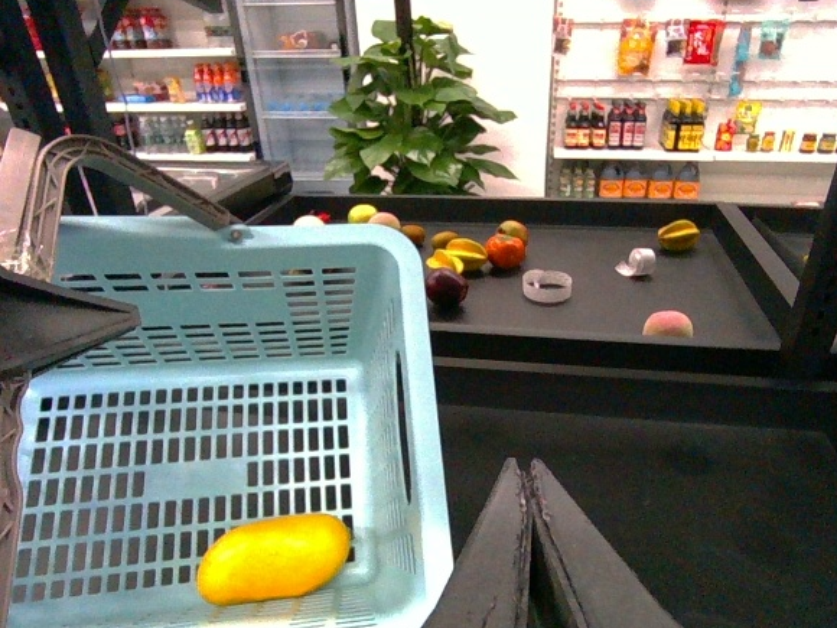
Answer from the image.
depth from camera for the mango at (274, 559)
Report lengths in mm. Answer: 448 millimetres
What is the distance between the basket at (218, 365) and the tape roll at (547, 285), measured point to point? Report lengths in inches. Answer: 29.8 inches
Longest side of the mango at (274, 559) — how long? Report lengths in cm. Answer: 12.1 centimetres
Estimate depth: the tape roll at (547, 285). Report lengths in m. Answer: 1.163 metres
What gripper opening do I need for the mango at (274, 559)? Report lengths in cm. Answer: 6.2 centimetres
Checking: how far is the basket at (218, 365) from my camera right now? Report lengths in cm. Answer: 53.7 centimetres
